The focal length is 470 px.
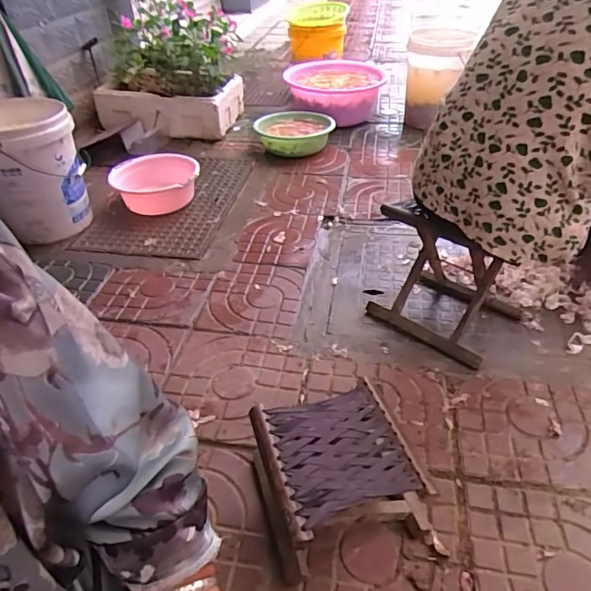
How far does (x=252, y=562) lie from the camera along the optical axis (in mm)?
773

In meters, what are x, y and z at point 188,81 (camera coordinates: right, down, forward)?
(-0.533, -1.068, 2.343)

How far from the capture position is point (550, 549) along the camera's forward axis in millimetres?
775

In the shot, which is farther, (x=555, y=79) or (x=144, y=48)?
(x=144, y=48)

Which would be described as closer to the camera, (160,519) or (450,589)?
(160,519)

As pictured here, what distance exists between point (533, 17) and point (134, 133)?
5.942ft

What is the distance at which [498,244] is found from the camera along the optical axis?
2.818 ft

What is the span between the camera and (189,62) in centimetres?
215.3

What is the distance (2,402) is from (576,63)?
2.793 feet

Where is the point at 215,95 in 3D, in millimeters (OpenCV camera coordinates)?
(-371, -927, 2179)

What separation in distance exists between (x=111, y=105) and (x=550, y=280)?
6.502 feet

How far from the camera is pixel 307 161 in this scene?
1989mm

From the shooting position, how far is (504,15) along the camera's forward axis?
814mm

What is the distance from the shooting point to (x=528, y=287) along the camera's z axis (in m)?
1.30

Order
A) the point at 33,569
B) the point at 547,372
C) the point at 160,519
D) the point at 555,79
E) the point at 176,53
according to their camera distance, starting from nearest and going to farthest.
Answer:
the point at 33,569 → the point at 160,519 → the point at 555,79 → the point at 547,372 → the point at 176,53

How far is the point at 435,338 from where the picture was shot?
1.14 metres

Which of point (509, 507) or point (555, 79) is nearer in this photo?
point (555, 79)

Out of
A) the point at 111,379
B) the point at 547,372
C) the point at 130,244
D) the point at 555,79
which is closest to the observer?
the point at 111,379

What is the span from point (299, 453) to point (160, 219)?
45.50 inches

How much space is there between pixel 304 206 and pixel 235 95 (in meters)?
1.02

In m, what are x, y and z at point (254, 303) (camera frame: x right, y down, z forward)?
(-0.111, 0.023, 1.279)

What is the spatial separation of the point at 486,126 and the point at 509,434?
59.5 centimetres

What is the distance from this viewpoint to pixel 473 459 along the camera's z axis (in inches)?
35.66
